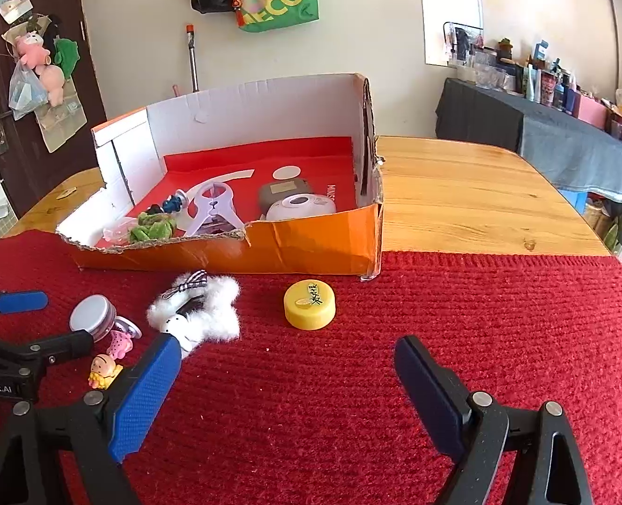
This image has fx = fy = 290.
Prompt: Do you think the surface at (x=133, y=76) or the surface at (x=388, y=382) is closer to the camera? Tell me briefly.
Response: Going with the surface at (x=388, y=382).

Prompt: Identify whichever of the surface at (x=185, y=382) and the surface at (x=351, y=261) lies farther from the camera. Answer in a sentence.
Response: The farther one is the surface at (x=351, y=261).

Prompt: How far does the camera sit from the surface at (x=218, y=340)? Tell me briefly.
Response: 15.0 cm or so.

Prompt: Camera distance of the surface at (x=87, y=377)? Tell me briefly.
Response: Approximately 12.6 cm.

Prompt: Between the surface at (x=351, y=261) and the surface at (x=133, y=76), how far is it? Answer in a sentence.
Response: The distance is about 136.3 cm.

Prompt: What is the distance between the surface at (x=218, y=340) and the surface at (x=185, y=382), measured point to point? Tell me briefly.
Response: Straight line: 3.1 cm.

Prompt: I want to know how far the surface at (x=274, y=303) is from the camera. Answer in a sentence.
Response: The camera is 17.1 cm from the surface at (x=274, y=303).

Prompt: Distance between the surface at (x=388, y=382) and the surface at (x=274, y=303) please
Tell me briefly.
Response: approx 8.1 cm

